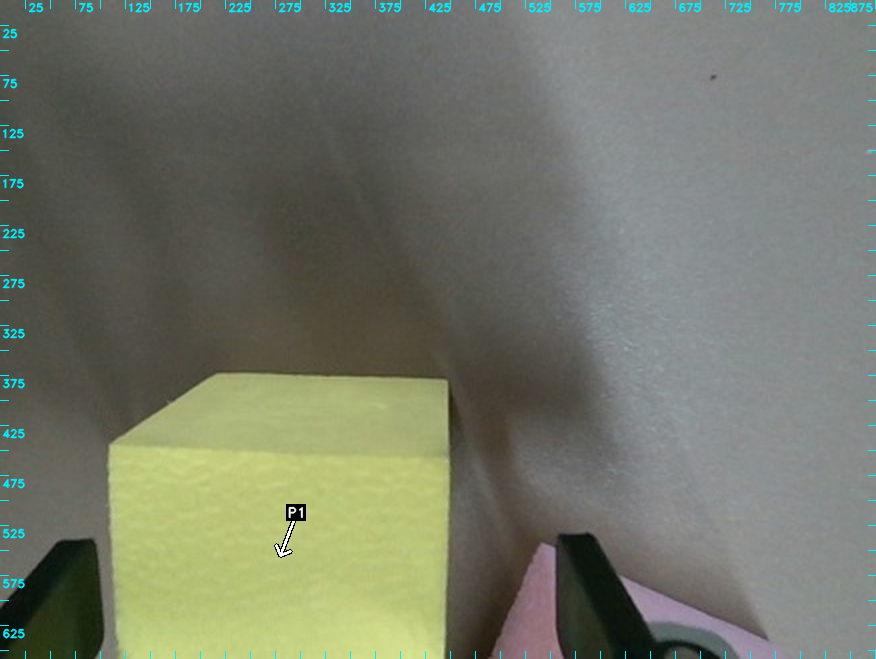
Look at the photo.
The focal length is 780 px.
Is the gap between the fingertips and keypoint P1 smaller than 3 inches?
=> Yes.
